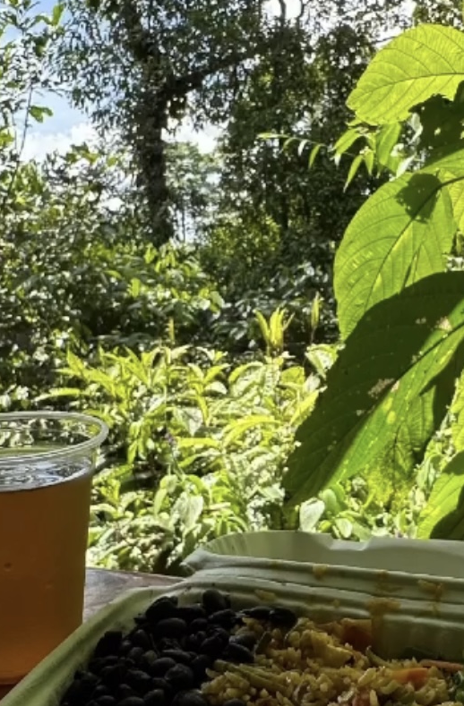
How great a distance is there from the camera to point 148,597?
623 millimetres

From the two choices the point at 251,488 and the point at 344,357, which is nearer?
the point at 344,357

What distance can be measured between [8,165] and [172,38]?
2.43 metres

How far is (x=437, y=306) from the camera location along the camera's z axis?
0.75 meters

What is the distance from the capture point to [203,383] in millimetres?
2066

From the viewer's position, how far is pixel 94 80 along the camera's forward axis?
17.8ft

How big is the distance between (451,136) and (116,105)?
492cm

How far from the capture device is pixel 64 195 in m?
3.89

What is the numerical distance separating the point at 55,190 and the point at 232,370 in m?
1.68

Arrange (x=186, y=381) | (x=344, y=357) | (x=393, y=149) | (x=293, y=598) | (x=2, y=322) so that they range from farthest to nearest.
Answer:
(x=2, y=322), (x=186, y=381), (x=393, y=149), (x=344, y=357), (x=293, y=598)

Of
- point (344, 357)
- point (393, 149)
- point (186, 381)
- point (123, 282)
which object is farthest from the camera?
point (123, 282)

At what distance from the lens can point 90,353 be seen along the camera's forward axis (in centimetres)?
348

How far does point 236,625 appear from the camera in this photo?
576mm

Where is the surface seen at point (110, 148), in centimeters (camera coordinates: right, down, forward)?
(-67, -113, 529)

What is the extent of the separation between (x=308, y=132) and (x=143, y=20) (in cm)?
110

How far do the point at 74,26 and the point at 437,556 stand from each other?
5.17m

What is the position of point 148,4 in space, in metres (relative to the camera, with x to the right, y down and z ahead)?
(-0.45, -1.92, 5.23)

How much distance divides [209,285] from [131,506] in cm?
254

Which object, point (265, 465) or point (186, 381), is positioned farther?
point (186, 381)

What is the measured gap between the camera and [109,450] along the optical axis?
2.36 metres

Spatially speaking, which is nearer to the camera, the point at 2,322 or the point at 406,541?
the point at 406,541

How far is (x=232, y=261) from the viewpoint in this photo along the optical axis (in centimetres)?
525

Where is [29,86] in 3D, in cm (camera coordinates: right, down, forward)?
(-67, -89, 321)
